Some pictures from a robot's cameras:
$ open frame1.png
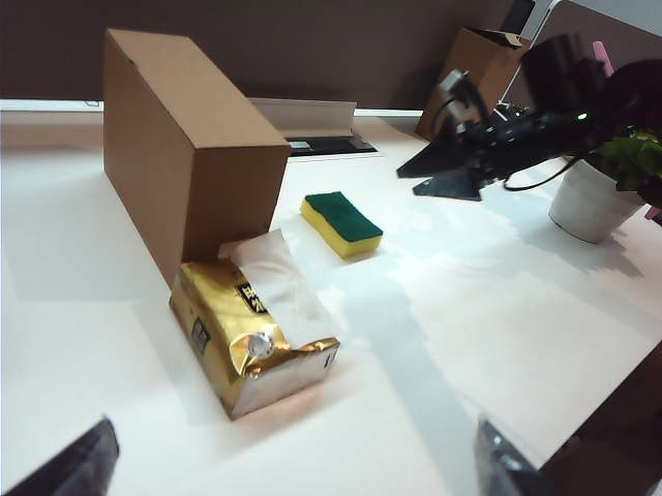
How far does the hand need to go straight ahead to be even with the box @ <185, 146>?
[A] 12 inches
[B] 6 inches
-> A
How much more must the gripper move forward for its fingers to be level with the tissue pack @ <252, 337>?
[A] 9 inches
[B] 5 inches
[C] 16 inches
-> A
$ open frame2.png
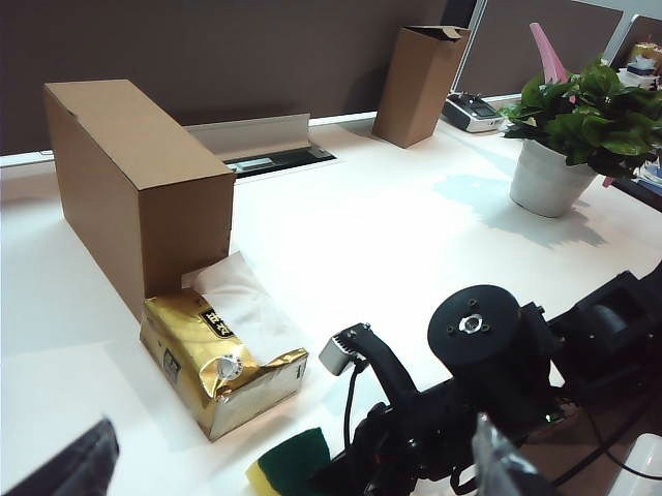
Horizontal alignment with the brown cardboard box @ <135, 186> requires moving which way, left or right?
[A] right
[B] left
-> B
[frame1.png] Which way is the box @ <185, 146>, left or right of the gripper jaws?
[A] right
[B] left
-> B
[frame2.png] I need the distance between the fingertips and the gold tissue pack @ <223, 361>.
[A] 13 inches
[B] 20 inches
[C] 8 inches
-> A
